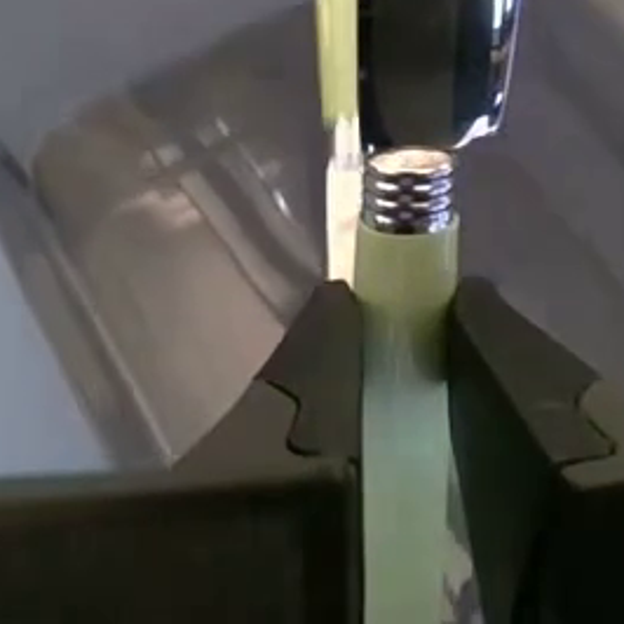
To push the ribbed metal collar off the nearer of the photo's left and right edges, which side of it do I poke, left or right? Left.
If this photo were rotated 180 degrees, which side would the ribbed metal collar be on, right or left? Left.
